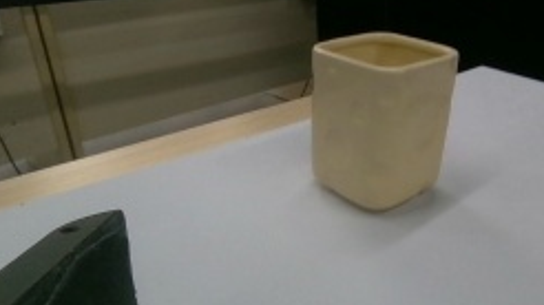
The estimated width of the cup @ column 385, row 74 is 9.6cm.
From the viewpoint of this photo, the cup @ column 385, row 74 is 29.3cm away.
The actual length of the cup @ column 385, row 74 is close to 13.6cm.
